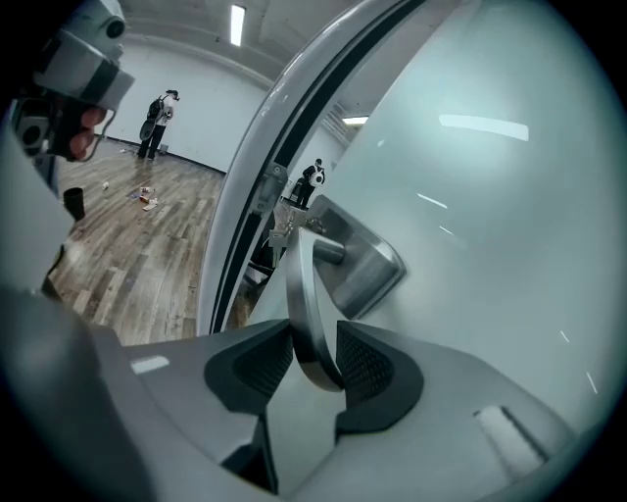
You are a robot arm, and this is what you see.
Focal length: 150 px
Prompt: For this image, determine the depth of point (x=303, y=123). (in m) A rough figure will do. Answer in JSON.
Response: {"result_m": 0.15}

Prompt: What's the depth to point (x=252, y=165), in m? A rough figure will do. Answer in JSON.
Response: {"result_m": 0.16}

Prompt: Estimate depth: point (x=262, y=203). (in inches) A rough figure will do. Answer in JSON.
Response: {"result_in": 8}

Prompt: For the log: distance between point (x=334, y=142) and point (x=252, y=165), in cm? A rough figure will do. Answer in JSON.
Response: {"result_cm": 540}

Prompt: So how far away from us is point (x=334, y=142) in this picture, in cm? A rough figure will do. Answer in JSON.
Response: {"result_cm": 430}

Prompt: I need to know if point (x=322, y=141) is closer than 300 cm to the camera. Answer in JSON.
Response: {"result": false}

